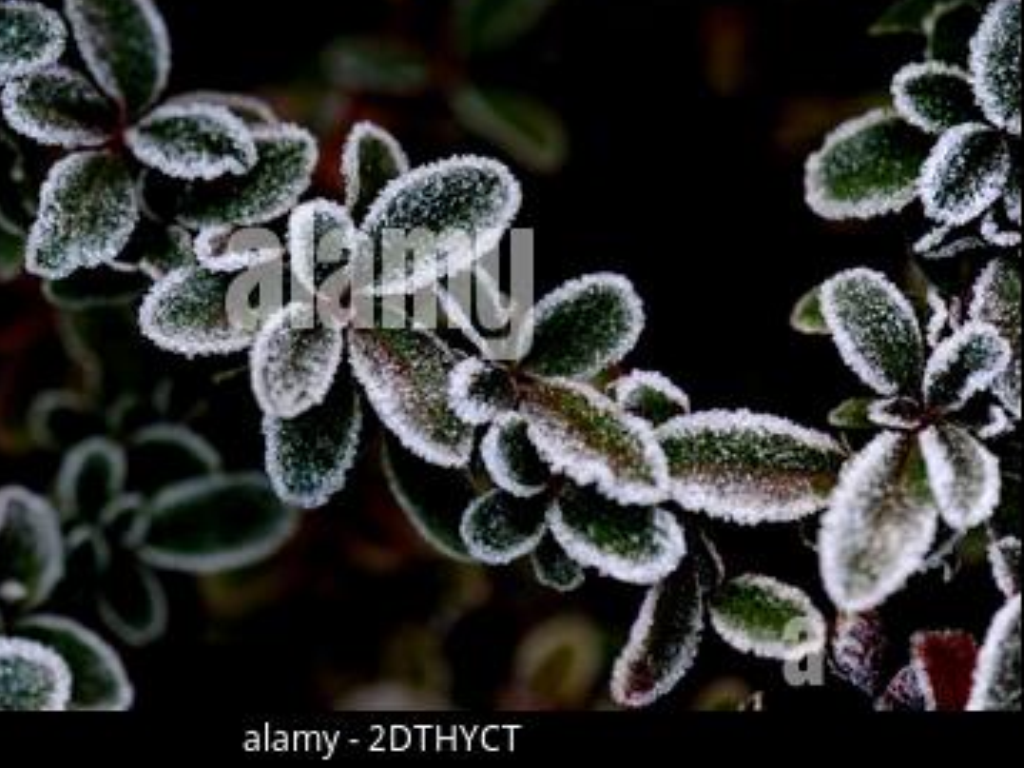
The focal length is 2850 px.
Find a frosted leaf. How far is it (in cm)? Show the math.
Position in the image: (748, 466)
Opposite edges: (663, 449), (834, 478)
Apparent size = √((834 - 663)² + (478 - 449)²) = 173 px
True size ≈ 2.0 cm
Distance = focal length · true size / apparent size = 2850 · 2.0 / 173 = 32.9 cm
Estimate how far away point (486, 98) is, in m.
0.439
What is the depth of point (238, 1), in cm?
44.3
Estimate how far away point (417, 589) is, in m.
0.433
